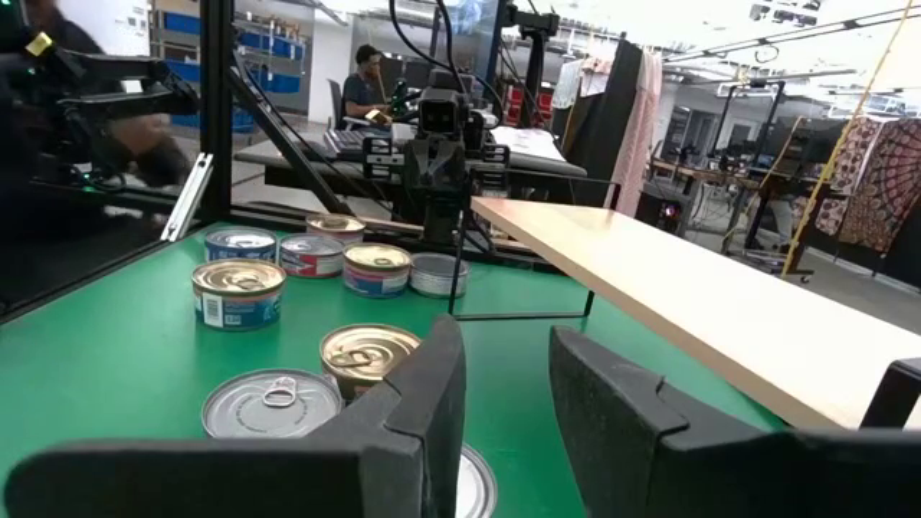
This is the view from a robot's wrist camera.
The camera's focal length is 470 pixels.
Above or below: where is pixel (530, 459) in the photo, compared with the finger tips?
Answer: below
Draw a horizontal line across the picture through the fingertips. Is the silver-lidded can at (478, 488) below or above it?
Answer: below
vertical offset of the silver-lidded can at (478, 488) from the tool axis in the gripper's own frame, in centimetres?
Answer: 15.7 down
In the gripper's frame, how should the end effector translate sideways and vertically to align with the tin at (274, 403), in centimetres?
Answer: 13.8 to the left / 14.0 down
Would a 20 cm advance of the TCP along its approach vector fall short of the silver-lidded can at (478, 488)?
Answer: no
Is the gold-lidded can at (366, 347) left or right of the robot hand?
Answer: left
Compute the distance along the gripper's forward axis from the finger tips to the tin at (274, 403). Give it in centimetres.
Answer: 16.0
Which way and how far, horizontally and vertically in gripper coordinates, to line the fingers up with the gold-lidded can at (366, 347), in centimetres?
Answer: 9.0 to the left / 13.9 down
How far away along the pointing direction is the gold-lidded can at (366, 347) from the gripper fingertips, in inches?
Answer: 9.1
